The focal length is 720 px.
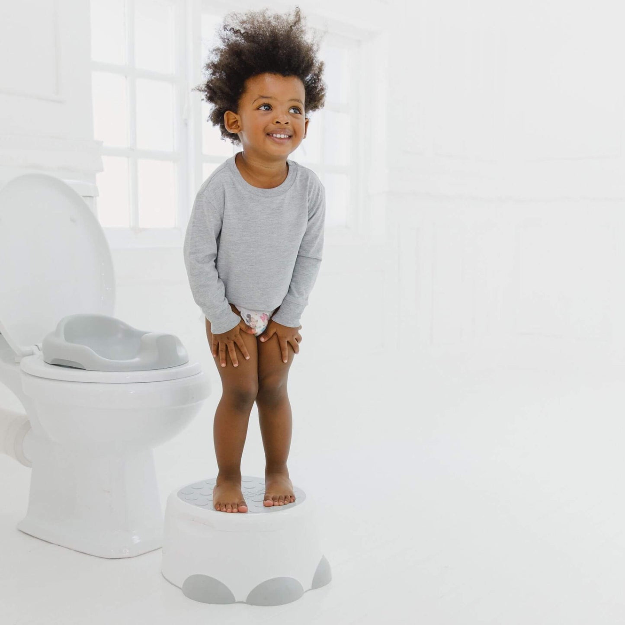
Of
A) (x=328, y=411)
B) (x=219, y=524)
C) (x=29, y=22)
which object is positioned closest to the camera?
(x=219, y=524)

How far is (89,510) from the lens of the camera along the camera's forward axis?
156 cm

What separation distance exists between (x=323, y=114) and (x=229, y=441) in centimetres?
231

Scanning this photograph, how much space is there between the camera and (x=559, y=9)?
3.67 meters

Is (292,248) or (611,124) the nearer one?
(292,248)

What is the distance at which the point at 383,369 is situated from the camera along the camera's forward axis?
3451 millimetres

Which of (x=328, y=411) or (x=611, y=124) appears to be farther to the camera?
(x=611, y=124)

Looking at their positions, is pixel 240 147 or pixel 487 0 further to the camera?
pixel 487 0

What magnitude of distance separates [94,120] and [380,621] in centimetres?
202

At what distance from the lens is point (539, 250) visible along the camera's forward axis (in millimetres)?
3793

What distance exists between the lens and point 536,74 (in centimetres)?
376

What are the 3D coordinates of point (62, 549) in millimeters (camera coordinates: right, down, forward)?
(-543, 516, 1572)

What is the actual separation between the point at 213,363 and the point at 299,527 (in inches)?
58.7

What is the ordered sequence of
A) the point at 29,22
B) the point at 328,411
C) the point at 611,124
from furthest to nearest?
the point at 611,124 → the point at 328,411 → the point at 29,22

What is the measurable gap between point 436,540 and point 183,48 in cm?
206

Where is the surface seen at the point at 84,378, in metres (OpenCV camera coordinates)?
(-0.45, 0.13, 1.42)

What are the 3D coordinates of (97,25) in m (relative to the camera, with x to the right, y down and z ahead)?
(-0.77, -1.03, 2.58)

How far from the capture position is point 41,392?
1.47 meters

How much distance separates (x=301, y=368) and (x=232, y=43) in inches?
76.4

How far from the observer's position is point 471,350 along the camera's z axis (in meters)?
3.80

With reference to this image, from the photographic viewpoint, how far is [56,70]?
226 centimetres

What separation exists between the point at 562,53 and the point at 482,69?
1.32 feet

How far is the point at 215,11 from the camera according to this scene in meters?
2.87
